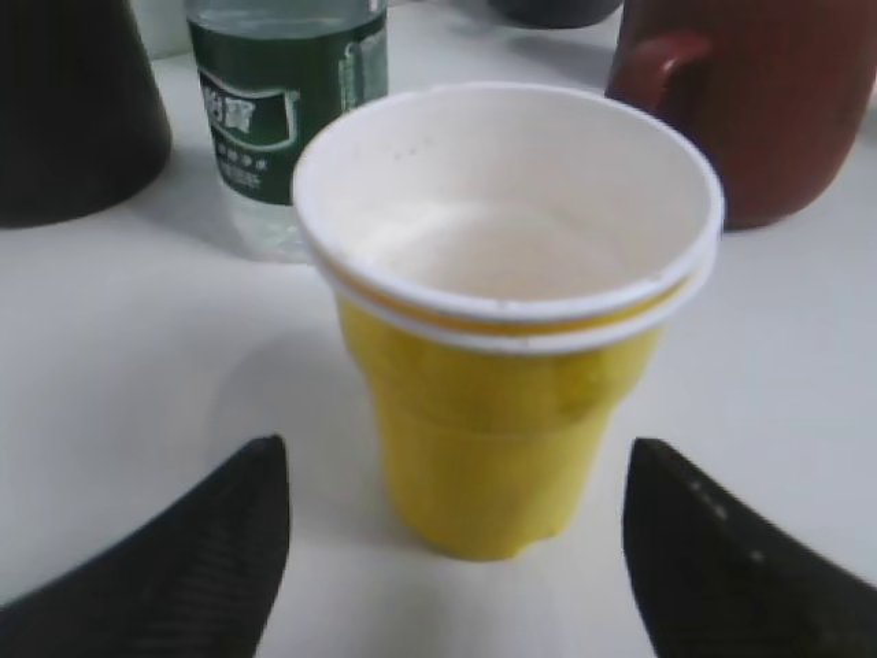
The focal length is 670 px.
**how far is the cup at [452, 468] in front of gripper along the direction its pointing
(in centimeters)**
around 0.6 cm

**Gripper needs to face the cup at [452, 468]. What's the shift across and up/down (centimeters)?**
0.0 cm left / 0.4 cm up

